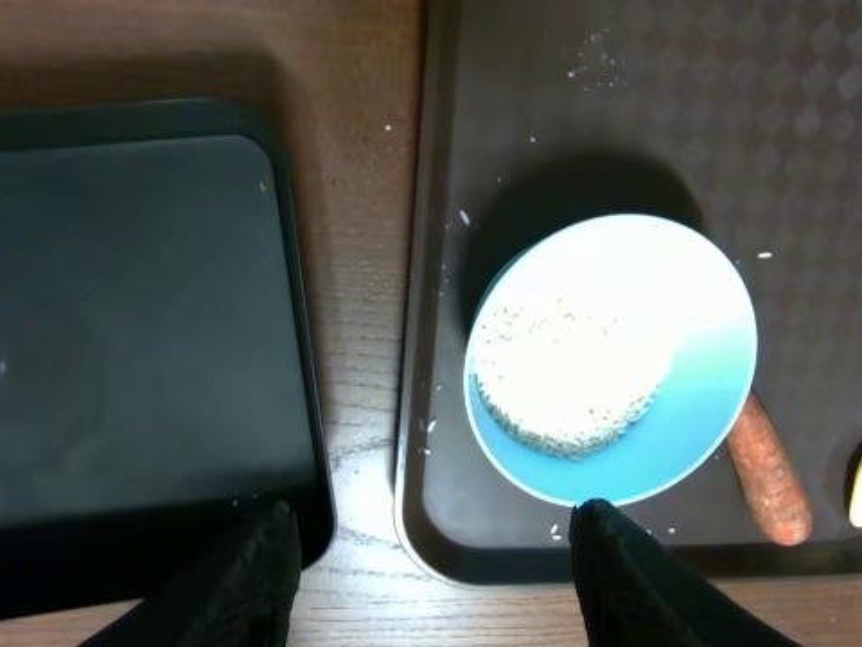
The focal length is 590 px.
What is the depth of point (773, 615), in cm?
33.6
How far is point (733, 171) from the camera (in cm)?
26.4
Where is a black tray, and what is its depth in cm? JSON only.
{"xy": [65, 324], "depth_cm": 24.0}
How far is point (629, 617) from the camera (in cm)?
7.2
